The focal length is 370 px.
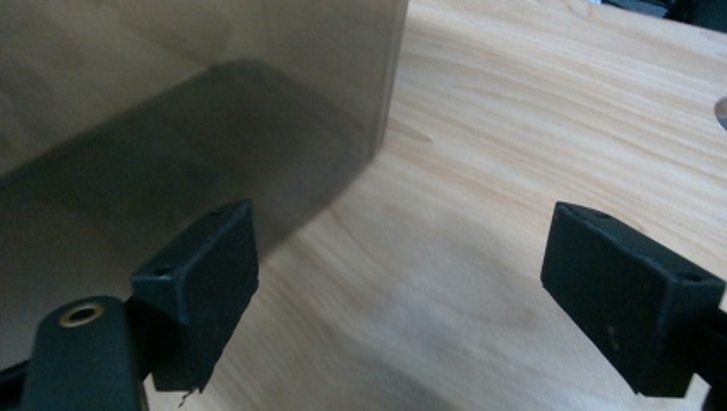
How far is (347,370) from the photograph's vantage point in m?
0.122

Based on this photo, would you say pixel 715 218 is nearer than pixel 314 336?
No

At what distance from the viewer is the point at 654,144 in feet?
0.595

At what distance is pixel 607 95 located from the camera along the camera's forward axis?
20.5 centimetres

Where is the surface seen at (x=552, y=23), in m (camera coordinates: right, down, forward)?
(0.128, -0.123, 0.250)

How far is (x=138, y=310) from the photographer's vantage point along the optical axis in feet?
0.206

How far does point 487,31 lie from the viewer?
0.243m

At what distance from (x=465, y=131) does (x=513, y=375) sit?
0.115 metres

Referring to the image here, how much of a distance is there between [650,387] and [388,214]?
104mm

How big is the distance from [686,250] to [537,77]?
0.117 meters

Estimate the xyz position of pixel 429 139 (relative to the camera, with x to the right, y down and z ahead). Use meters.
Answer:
(0.033, -0.033, 0.185)

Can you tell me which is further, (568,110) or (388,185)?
(568,110)

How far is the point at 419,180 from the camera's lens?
16.9cm

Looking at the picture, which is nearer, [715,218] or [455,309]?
[455,309]

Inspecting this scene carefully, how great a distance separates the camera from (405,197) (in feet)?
0.537

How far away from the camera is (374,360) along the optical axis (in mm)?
124

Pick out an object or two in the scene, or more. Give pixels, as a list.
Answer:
- container wall (198, 95)

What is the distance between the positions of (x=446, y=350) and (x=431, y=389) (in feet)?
0.045
